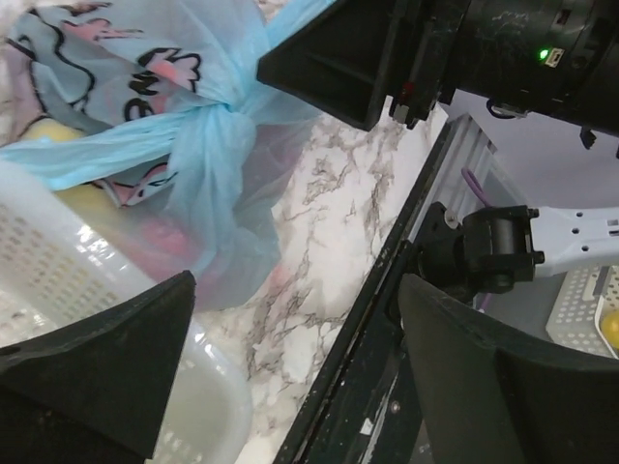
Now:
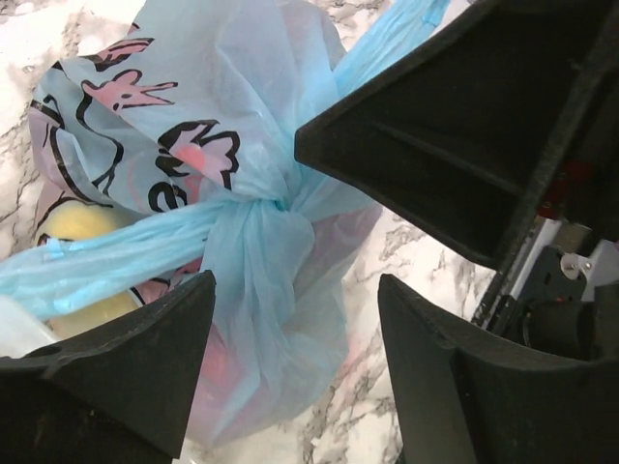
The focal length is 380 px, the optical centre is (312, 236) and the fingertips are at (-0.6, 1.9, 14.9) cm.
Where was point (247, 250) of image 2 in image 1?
[207, 141]
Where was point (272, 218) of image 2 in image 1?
[226, 117]
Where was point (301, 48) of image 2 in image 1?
[240, 9]
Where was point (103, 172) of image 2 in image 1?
[76, 97]
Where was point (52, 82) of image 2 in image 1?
[26, 25]
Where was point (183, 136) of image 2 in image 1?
[157, 56]
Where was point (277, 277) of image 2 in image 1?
[231, 160]
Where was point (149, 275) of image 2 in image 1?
[128, 163]
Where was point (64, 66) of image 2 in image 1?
[39, 11]
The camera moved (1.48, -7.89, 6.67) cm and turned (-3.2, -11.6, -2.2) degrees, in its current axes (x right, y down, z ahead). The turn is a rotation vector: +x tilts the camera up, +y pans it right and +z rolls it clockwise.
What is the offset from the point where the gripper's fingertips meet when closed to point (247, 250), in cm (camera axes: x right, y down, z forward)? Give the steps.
In image 1: (207, 141)
Lens distortion: small
Corrected for the turn = (207, 141) rotated by (3.2, 11.6, 2.2) degrees = (289, 119)
Disparity in y = 119 − 250 = -131 px
Pixels from centre = 119 − 236 = -117 px
Depth = (focal length × move down − pixels from centre × move ahead) ÷ disparity = (380 × (-7.89) − (-117) × 6.67) ÷ (-131) = (-2998.2 − (-780.39)) ÷ (-131) = -2217.81 ÷ (-131) = 16.9 cm
Right of the camera = (x − centre x) × depth ÷ focal length = (247 − 312) × 16.9 ÷ 380 = -2.9 cm
Down from the camera = (y − centre y) × depth ÷ focal length = (250 − 236) × 16.9 ÷ 380 = 0.6 cm
From the fingertips = (right, down, depth) − fingertips = (-2.9, 0.6, 16.9) − (-0.6, 1.9, 14.9) = (-2.3, -1.3, 2.0) cm
Between the fingers? no
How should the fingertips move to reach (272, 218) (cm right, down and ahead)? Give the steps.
In image 1: (226, 117)
Lens distortion: small
Corrected for the turn = (226, 117) rotated by (3.2, 11.6, 2.2) degrees = (308, 95)
Disparity in y = 95 − 218 = -123 px
Pixels from centre = 95 − 236 = -141 px
Depth = (focal length × move down − pixels from centre × move ahead) ÷ disparity = (380 × (-7.89) − (-141) × 6.67) ÷ (-123) = (-2998.2 − (-940.47)) ÷ (-123) = -2057.73 ÷ (-123) = 16.7 cm
Right of the camera = (x − centre x) × depth ÷ focal length = (272 − 312) × 16.7 ÷ 380 = -1.8 cm
Down from the camera = (y − centre y) × depth ÷ focal length = (218 − 236) × 16.7 ÷ 380 = -0.8 cm
From the fingertips = (right, down, depth) − fingertips = (-1.8, -0.8, 16.7) − (-0.6, 1.9, 14.9) = (-1.2, -2.7, 1.8) cm
Between the fingers? no
